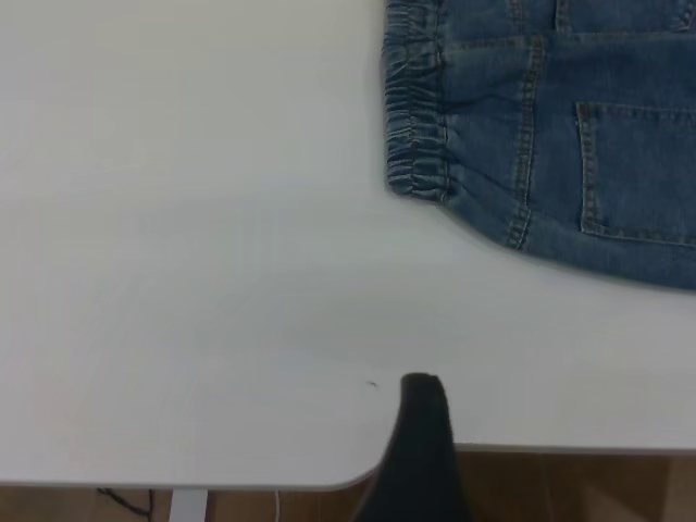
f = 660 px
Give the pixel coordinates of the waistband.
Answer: (415,121)
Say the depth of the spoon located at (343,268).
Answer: No spoon in view, so I can't say.
